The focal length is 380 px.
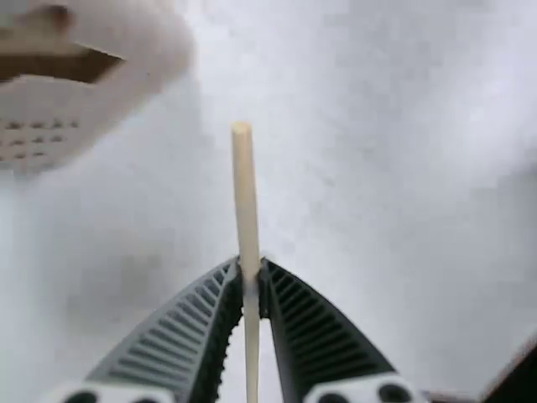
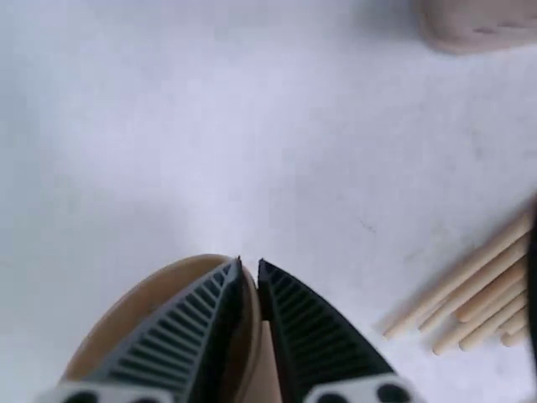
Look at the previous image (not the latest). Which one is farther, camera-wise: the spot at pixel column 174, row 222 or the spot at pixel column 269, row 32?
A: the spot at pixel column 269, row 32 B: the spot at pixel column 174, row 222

B: the spot at pixel column 174, row 222

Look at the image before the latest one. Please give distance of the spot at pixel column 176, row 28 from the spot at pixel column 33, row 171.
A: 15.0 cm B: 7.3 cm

A: 15.0 cm

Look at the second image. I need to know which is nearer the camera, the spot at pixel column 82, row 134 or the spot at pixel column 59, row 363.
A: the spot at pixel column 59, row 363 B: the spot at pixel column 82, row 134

B: the spot at pixel column 82, row 134

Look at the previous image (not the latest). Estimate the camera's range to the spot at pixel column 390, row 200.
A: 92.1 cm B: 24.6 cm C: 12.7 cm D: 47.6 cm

B: 24.6 cm

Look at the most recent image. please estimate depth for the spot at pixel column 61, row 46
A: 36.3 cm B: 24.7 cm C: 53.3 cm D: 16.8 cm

D: 16.8 cm

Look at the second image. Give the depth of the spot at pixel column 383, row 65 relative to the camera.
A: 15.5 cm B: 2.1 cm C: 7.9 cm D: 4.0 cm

A: 15.5 cm

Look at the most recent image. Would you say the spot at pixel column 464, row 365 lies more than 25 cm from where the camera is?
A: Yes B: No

B: No

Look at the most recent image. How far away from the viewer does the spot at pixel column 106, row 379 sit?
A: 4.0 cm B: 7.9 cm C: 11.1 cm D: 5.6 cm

B: 7.9 cm

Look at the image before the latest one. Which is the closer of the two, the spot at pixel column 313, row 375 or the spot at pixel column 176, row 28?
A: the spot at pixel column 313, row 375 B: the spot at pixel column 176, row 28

A: the spot at pixel column 313, row 375

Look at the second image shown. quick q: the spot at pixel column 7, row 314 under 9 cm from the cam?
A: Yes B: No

B: No

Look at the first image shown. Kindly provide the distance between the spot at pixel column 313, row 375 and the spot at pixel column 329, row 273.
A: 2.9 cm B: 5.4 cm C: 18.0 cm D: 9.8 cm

C: 18.0 cm

